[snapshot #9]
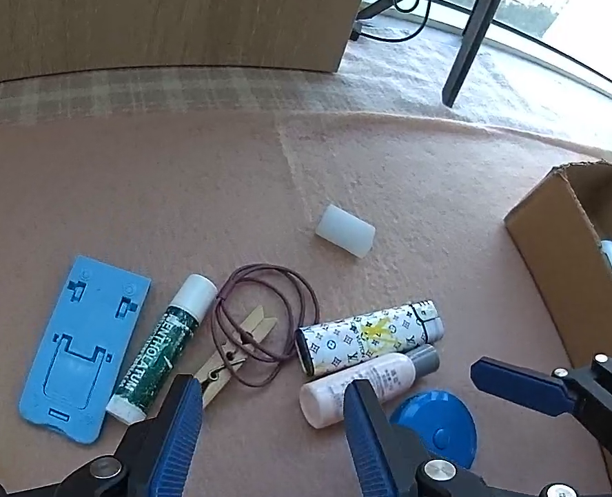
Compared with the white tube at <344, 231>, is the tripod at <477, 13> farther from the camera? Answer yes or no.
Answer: yes
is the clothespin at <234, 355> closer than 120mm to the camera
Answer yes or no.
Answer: no
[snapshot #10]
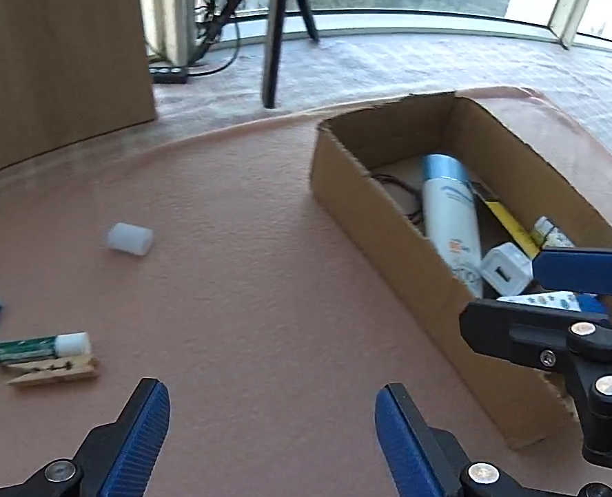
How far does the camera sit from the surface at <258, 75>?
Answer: The camera sees the surface at <258, 75> at a depth of 463mm.
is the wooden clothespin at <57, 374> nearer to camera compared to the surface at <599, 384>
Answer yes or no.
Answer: no
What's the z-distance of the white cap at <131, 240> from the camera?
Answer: The z-distance from the camera to the white cap at <131, 240> is 278mm.
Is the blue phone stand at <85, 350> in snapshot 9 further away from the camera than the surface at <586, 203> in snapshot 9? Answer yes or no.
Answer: no
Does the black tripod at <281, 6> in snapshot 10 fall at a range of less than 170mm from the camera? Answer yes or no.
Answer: no
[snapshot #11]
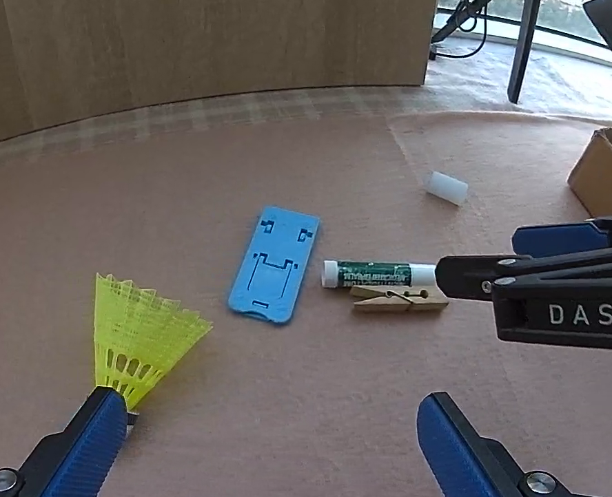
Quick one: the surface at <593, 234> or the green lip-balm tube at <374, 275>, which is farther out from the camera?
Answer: Of the green lip-balm tube at <374, 275> and the surface at <593, 234>, the one with the larger depth is the green lip-balm tube at <374, 275>.
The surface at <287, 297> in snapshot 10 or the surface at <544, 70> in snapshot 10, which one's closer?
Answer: Depth-wise, of the surface at <544, 70> in snapshot 10 and the surface at <287, 297> in snapshot 10, the nearer is the surface at <287, 297> in snapshot 10.
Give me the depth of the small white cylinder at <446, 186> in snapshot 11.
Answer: The distance from the camera to the small white cylinder at <446, 186> in snapshot 11 is 302mm.
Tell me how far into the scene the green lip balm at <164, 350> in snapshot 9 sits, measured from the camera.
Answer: The green lip balm at <164, 350> in snapshot 9 has a depth from the camera of 158mm.
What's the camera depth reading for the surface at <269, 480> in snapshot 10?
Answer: From the lens, the surface at <269, 480> in snapshot 10 is about 202mm away.
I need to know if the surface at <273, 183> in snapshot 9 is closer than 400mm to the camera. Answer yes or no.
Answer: yes
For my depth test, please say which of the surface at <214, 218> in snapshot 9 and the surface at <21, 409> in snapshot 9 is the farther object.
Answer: Between the surface at <214, 218> in snapshot 9 and the surface at <21, 409> in snapshot 9, the one lying at greater depth is the surface at <214, 218> in snapshot 9.
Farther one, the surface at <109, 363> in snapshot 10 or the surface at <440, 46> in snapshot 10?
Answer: Checking the surface at <109, 363> in snapshot 10 against the surface at <440, 46> in snapshot 10, the farther from the camera turns out to be the surface at <440, 46> in snapshot 10.
